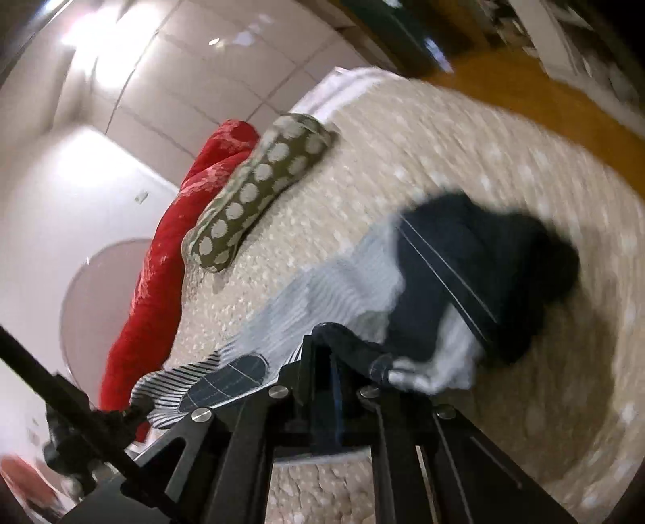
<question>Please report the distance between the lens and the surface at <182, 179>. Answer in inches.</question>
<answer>The distance between the lens and the surface at <182, 179> is 83.8 in.</answer>
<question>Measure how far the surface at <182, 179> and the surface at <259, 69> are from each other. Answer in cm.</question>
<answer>In the real scene, the surface at <182, 179> and the surface at <259, 69> are separated by 134.6 cm, point to point.</answer>
